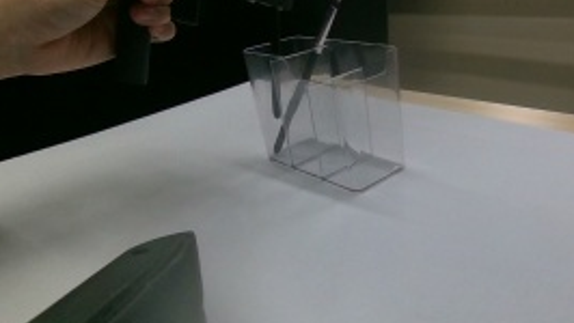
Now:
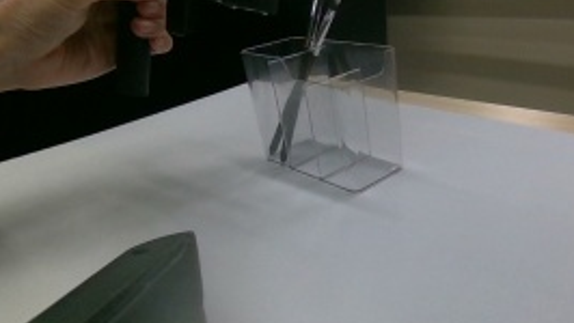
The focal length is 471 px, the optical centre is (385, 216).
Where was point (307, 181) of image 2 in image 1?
[310, 181]
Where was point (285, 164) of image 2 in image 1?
[288, 164]
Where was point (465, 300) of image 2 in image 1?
[467, 300]
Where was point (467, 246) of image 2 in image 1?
[469, 246]
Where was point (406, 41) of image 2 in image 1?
[407, 40]
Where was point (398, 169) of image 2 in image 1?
[399, 168]
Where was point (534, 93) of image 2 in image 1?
[535, 92]
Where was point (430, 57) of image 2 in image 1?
[431, 55]
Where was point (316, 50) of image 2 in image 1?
[318, 50]
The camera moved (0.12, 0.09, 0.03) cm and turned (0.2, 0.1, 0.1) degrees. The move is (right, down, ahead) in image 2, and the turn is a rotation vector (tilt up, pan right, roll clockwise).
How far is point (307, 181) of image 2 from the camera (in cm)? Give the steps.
In image 1: (310, 181)
Lens distortion: small
With the camera's turn undone = (310, 181) rotated by (-0.2, -0.1, -0.1) degrees = (309, 183)
Disparity in x = 309 - 307 = 2 px, too small to triangulate
Depth by eye ≈ 39.3 cm
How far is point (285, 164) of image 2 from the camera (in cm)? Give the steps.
In image 1: (288, 164)
Lens distortion: small
With the camera's turn undone = (288, 164) rotated by (-0.2, -0.1, -0.1) degrees = (287, 166)
Disparity in x = 287 - 285 = 2 px, too small to triangulate
Depth by eye ≈ 41.6 cm
